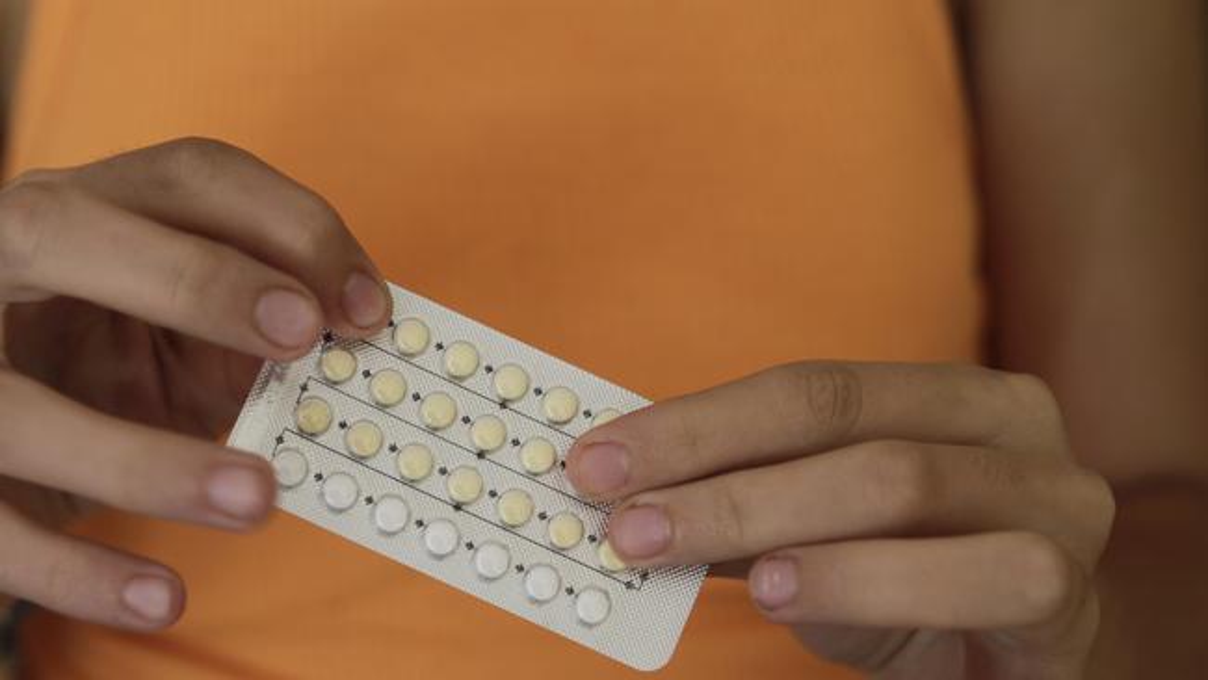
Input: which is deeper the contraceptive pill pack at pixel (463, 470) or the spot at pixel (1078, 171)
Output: the spot at pixel (1078, 171)
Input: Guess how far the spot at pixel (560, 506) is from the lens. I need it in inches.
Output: 13.7 inches
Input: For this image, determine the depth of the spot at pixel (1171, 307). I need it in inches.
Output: 17.6 inches
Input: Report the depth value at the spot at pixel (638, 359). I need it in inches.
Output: 16.4 inches
